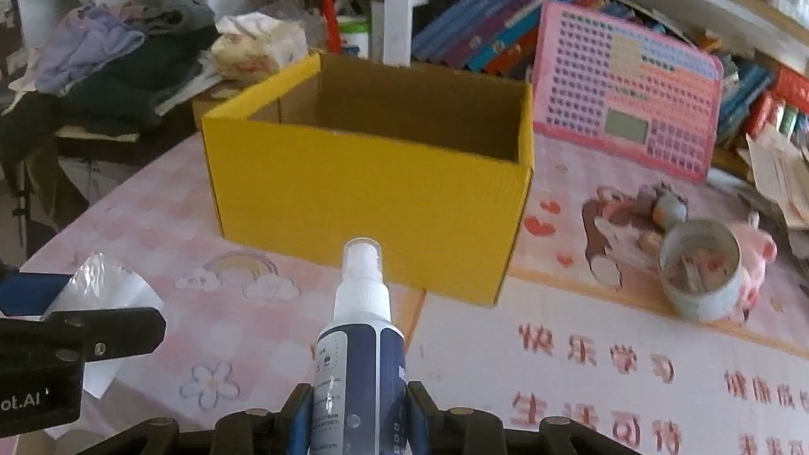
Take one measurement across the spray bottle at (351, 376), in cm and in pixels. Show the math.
Real span: about 2.8 cm
Opposite edges: (314, 376), (406, 376)
Span in the image = 406 - 314 = 92 px
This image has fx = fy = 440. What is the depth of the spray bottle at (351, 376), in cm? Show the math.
Distance = focal length * real span / span in the image = 440 * 2.8 / 92 = 13.4 cm
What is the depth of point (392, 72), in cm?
43.2
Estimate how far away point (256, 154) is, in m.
0.308
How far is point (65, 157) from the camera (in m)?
0.607
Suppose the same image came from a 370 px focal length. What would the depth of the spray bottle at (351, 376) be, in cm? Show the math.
Distance = focal length * real span / span in the image = 370 * 2.8 / 92 = 11.3 cm
